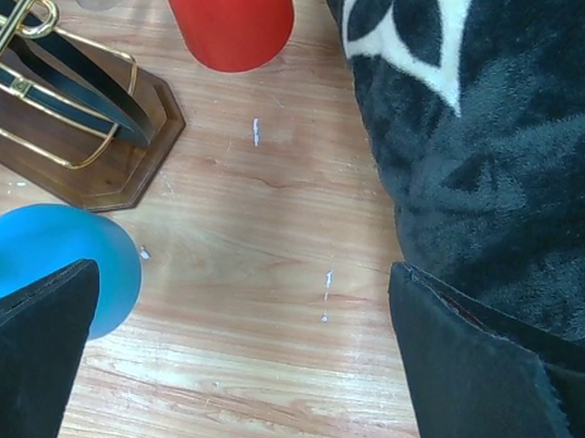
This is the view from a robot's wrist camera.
[request] Is the spot at (450, 387) nearer the camera than the spot at (341, 317) is?
[reply] Yes.
[request] What's farther from the viewpoint: the spot at (430, 298) or the spot at (194, 228)?
[reply] The more distant is the spot at (194, 228).
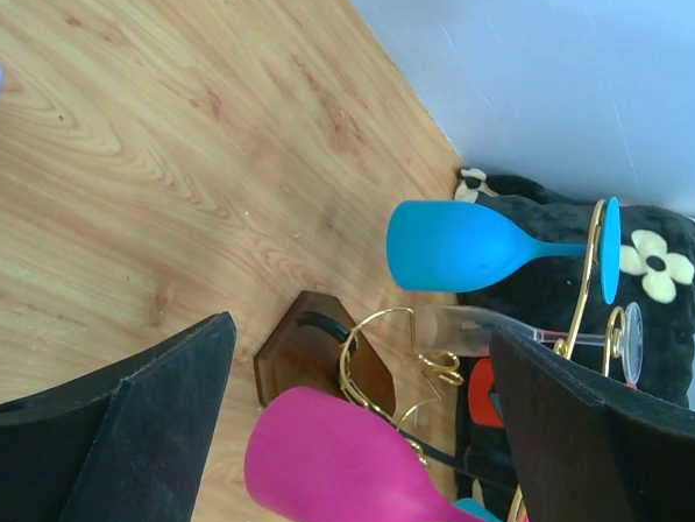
[request] Is the spot at (561, 499) nearer the camera than the spot at (225, 84) is?
[reply] Yes.
[request] What's farther from the viewpoint: the spot at (181, 381) or the spot at (637, 317)?
[reply] The more distant is the spot at (637, 317).
